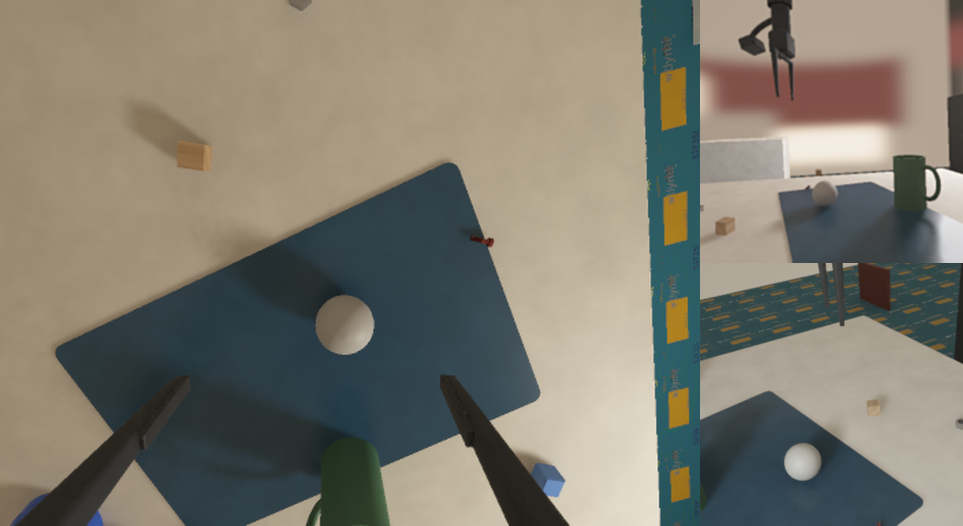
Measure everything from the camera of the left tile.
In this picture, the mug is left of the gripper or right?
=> right
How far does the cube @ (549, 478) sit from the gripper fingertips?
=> approximately 17.3 inches
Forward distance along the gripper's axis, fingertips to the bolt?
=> approximately 9.6 inches
